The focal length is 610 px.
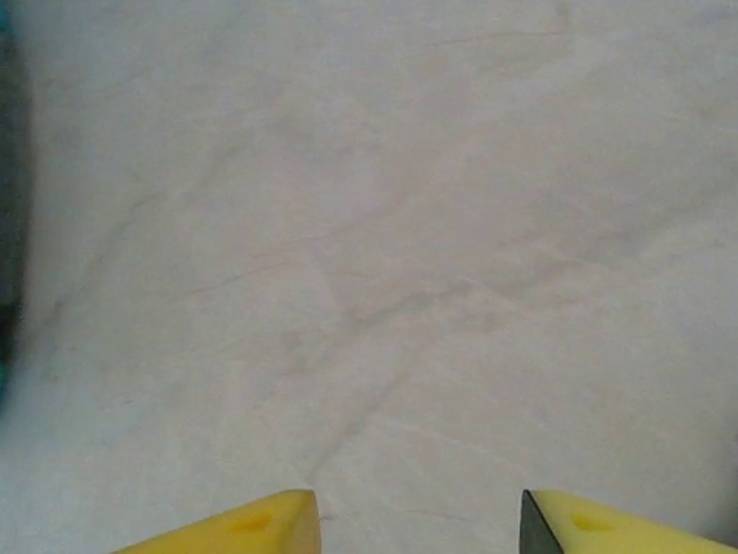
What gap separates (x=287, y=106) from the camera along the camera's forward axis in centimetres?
28.5

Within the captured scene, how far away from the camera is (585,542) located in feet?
0.230

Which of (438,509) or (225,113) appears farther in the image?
(225,113)

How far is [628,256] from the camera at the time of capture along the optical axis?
0.667ft

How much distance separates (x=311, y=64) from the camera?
0.920ft

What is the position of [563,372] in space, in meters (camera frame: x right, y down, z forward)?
(0.069, 0.034, 0.209)

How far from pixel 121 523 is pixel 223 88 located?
0.726 ft

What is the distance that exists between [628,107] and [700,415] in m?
0.108

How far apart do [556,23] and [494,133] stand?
4.6 cm

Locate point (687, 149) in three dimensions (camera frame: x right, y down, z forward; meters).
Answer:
(0.107, -0.043, 0.198)

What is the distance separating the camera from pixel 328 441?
0.253 m

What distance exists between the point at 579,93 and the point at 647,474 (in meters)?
0.135

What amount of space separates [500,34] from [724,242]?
11.5 cm

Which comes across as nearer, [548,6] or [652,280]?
[652,280]

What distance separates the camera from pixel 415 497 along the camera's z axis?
0.231 m

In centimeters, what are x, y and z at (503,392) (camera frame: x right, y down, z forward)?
(4.9, 4.2, 21.9)

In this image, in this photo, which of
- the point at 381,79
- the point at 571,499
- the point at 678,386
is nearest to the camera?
the point at 571,499

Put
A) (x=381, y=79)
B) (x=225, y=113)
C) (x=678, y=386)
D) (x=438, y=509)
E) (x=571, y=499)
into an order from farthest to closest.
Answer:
(x=225, y=113) → (x=381, y=79) → (x=438, y=509) → (x=678, y=386) → (x=571, y=499)

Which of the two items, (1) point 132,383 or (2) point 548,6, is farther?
(1) point 132,383

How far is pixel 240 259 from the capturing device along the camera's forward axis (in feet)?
0.943

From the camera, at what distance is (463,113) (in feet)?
0.789

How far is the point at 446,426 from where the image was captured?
0.228 m

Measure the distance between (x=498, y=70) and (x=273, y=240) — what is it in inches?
4.79
